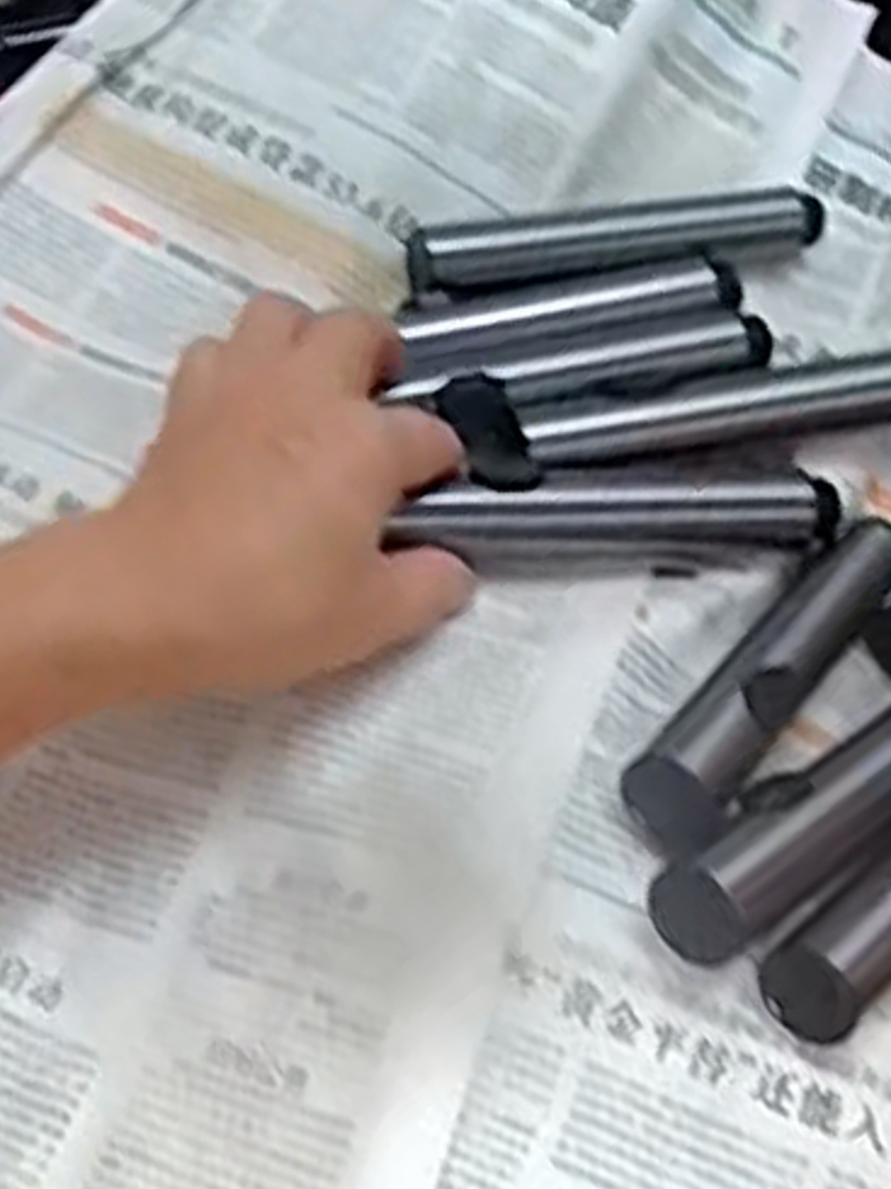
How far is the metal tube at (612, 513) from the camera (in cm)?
47.2
